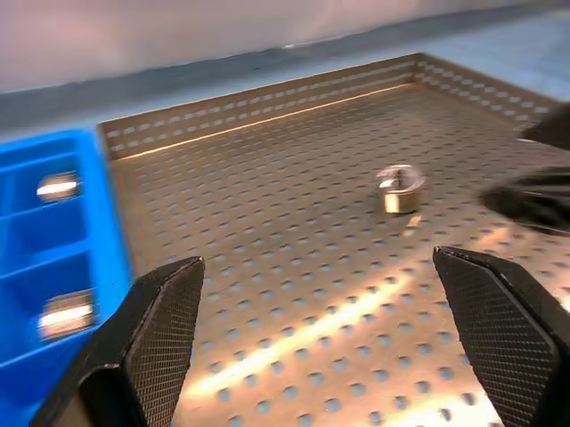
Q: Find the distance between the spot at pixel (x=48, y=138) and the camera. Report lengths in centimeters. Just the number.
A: 26.1
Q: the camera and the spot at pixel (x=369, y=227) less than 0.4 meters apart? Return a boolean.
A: True
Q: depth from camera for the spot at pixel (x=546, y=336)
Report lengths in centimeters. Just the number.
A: 6.1
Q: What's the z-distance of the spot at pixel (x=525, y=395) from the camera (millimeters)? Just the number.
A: 65
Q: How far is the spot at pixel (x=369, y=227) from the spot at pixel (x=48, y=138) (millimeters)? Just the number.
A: 252
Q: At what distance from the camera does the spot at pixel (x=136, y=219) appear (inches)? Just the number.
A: 10.8
